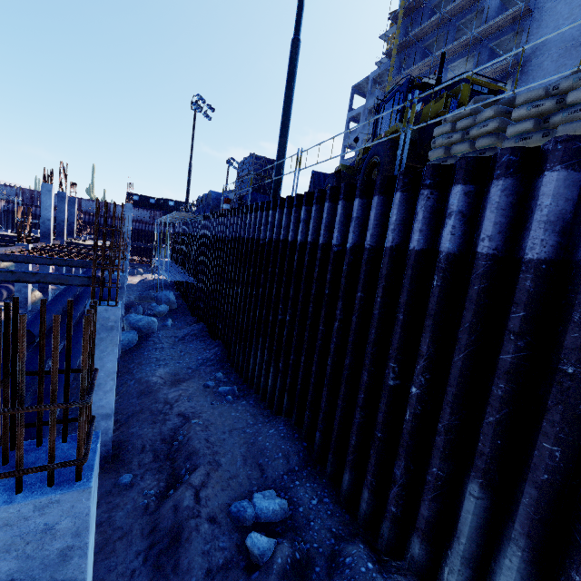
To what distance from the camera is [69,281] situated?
32.8 feet

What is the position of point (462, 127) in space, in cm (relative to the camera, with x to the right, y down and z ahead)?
(297, -281, 501)

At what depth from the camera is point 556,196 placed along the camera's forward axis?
9.70ft

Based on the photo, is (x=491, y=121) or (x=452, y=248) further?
(x=491, y=121)

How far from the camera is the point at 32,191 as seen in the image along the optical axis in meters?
44.0

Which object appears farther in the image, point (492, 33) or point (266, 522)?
point (492, 33)

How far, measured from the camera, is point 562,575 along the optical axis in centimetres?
279

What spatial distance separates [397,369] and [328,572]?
3.04 m

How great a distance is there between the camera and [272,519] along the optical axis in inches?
194

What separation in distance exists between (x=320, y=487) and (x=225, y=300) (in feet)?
28.6

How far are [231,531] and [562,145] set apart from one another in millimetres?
6712

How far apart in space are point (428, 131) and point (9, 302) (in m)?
8.09

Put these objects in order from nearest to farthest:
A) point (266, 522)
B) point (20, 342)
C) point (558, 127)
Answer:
1. point (20, 342)
2. point (558, 127)
3. point (266, 522)

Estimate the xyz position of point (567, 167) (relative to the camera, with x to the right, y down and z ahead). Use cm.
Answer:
(277, -123, 291)

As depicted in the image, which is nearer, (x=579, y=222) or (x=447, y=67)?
(x=579, y=222)

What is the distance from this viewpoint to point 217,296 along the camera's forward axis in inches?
544

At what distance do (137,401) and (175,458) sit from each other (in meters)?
3.46

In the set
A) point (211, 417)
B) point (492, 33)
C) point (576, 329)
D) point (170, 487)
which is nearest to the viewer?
point (576, 329)

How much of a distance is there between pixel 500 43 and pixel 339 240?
35477 mm

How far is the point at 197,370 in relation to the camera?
36.9 ft

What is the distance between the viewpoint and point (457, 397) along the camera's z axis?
371 centimetres

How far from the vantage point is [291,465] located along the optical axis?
606cm

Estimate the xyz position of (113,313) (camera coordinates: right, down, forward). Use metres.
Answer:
(-3.76, 0.49, 6.15)
